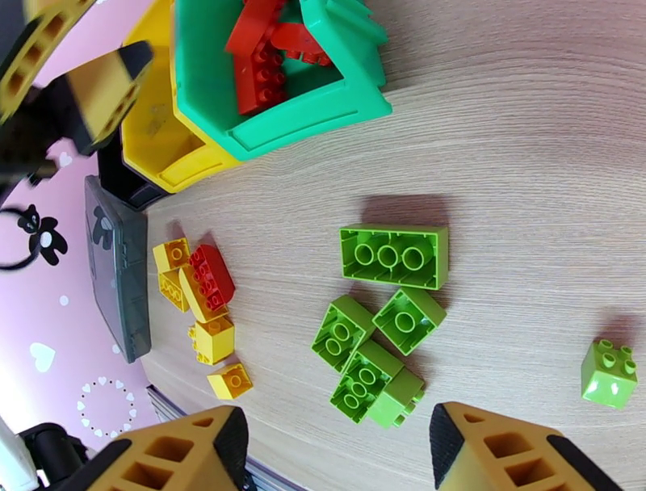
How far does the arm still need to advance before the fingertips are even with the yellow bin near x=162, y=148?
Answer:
24.8cm
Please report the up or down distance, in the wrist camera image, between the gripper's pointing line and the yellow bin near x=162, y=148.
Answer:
4.4cm up
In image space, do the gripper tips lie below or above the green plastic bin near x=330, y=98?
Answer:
below
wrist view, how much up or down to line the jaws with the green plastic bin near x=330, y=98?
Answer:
8.2cm up
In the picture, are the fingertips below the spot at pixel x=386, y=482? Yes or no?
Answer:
no
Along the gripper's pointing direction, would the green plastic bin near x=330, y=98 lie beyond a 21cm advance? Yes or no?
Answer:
no
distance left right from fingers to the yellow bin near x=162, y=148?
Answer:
17.0cm to the left
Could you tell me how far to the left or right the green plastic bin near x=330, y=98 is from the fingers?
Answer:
0.4cm to the left
